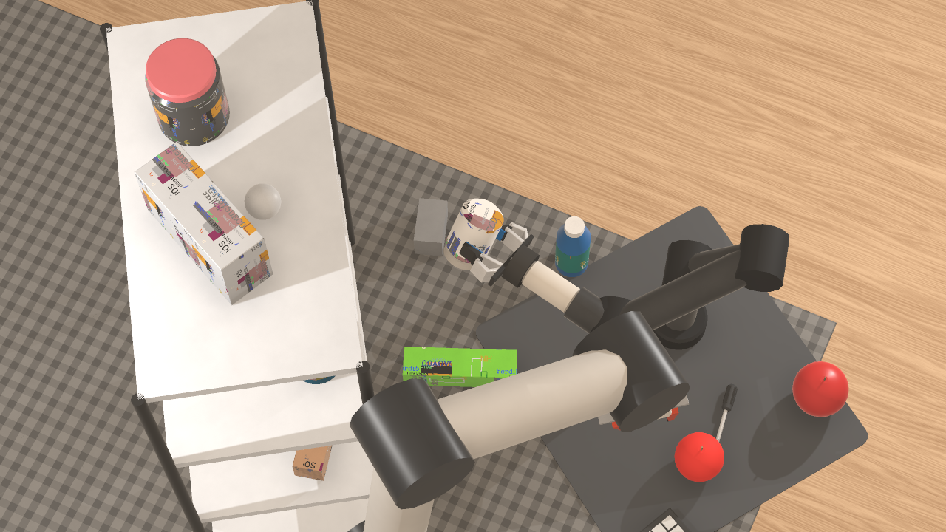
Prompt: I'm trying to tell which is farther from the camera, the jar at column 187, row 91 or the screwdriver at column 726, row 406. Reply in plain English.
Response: Of the jar at column 187, row 91 and the screwdriver at column 726, row 406, the one sitting further away is the screwdriver.

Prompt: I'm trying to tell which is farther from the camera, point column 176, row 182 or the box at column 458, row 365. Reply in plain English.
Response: Of point column 176, row 182 and the box at column 458, row 365, the one sitting further away is the box at column 458, row 365.

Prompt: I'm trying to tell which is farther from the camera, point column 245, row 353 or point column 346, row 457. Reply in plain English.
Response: Of point column 245, row 353 and point column 346, row 457, the one sitting further away is point column 346, row 457.

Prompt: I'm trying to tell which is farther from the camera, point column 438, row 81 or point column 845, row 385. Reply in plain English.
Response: Of point column 438, row 81 and point column 845, row 385, the one sitting further away is point column 438, row 81.

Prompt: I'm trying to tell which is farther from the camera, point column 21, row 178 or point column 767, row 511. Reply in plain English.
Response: Of point column 21, row 178 and point column 767, row 511, the one sitting further away is point column 767, row 511.

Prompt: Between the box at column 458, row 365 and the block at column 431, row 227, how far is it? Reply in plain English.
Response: distance from the block at column 431, row 227 to the box at column 458, row 365 is roughly 0.23 metres

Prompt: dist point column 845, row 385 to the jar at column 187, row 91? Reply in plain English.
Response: The direct distance between point column 845, row 385 and the jar at column 187, row 91 works out to 1.15 metres.

